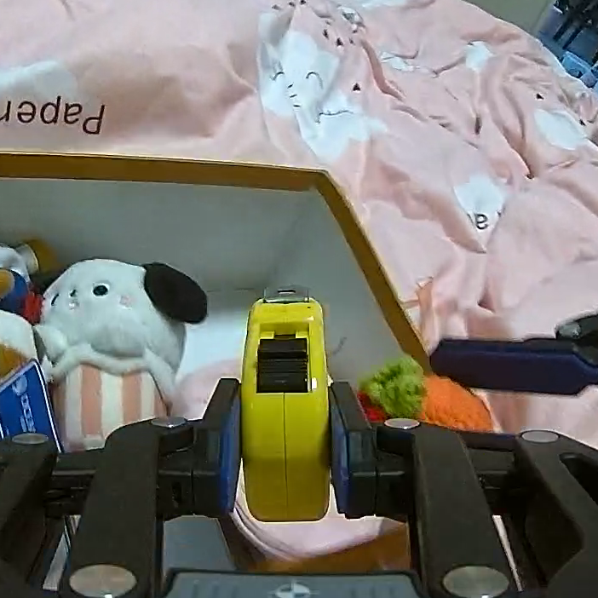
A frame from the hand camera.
**Which way do you tap the yellow tape measure, right or left in this view, to open the gap between it and the white plush?**
right

**Horizontally in the camera view, the space between the white plush and the yellow tape measure lies on which side of the white plush, right or left?**
right

**If the gripper is at the image centre, which way, right or left, must it move in the image to reach the fruit located at (447, 401)?**
right

